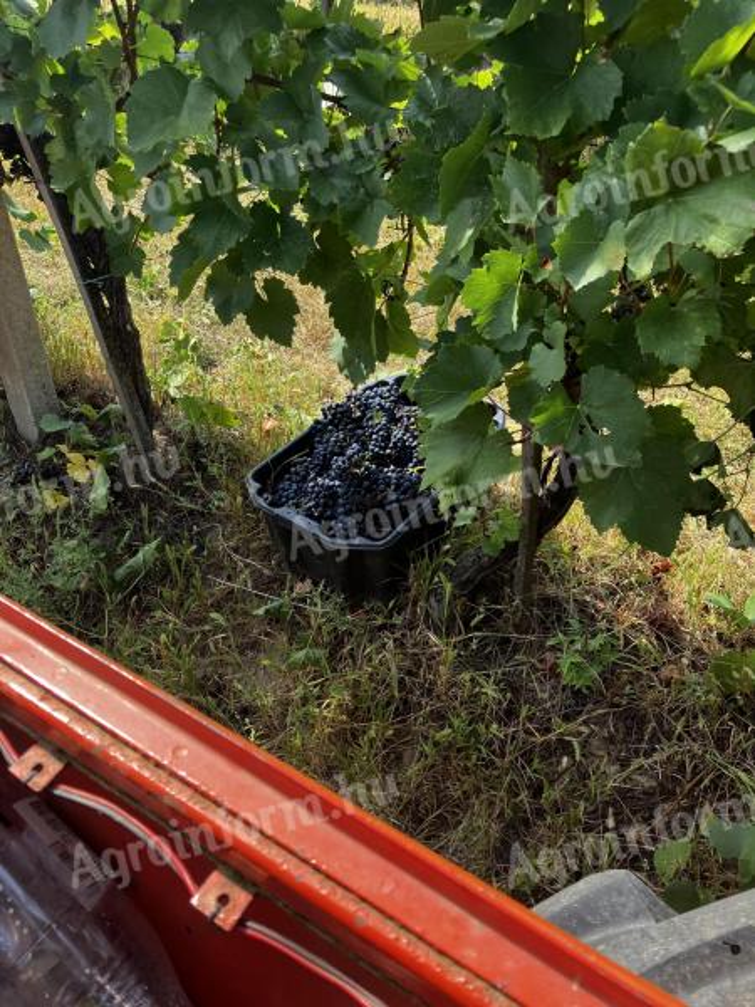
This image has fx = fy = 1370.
Of the green leaf near <643, 490> and the black plastic crate, the one nearer the lens is the green leaf.
Between the crate filled with grapes and the spot at pixel <452, 128>, the one that lies farther from the camera is the crate filled with grapes.
From the lens, the spot at pixel <22, 504> is about 3.02 m away.
Of the spot at pixel <604, 630> and the spot at pixel <661, 331>, the lower depth value goes to the spot at pixel <661, 331>.
The 3D distance between the black plastic crate near <354, 553> and the crate filled with grapes near <353, 494> comes to 0.16 m.
The distance separating the green leaf near <643, 490> and the spot at pixel <604, 630> is roughly 0.69 m.
